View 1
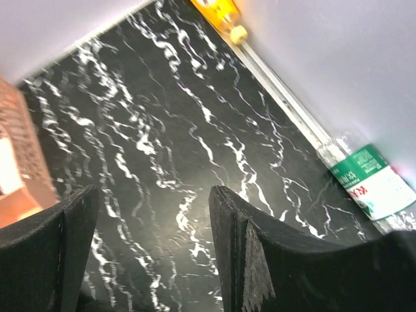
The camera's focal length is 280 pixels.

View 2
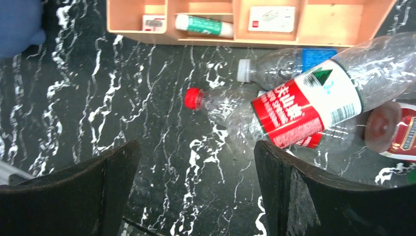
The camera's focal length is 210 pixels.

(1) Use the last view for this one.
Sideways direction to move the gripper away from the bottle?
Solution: left
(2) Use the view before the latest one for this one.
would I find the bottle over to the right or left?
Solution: right
